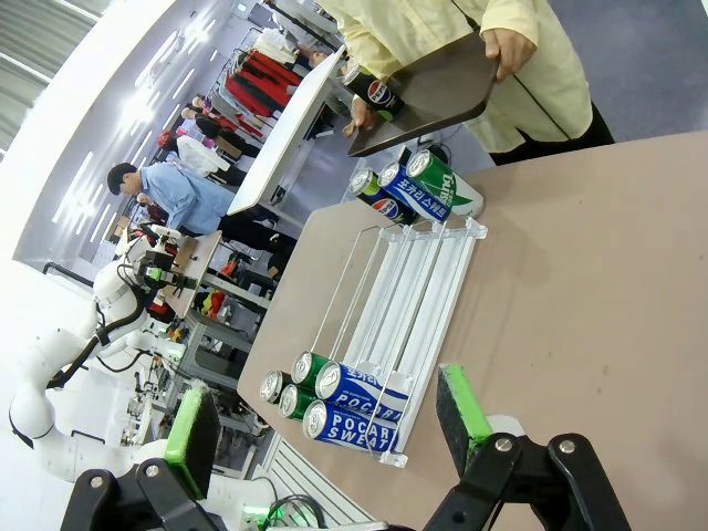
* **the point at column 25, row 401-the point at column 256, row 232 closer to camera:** point at column 25, row 401
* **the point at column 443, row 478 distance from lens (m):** 0.47
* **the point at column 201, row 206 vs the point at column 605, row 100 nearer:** point at column 605, row 100
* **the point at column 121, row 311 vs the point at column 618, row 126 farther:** point at column 618, row 126
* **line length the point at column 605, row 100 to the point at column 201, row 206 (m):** 2.47
